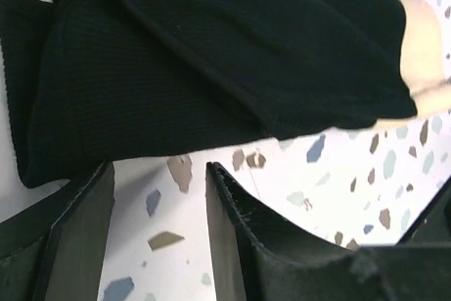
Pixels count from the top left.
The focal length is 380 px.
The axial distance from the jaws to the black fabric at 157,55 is 0.04 m.
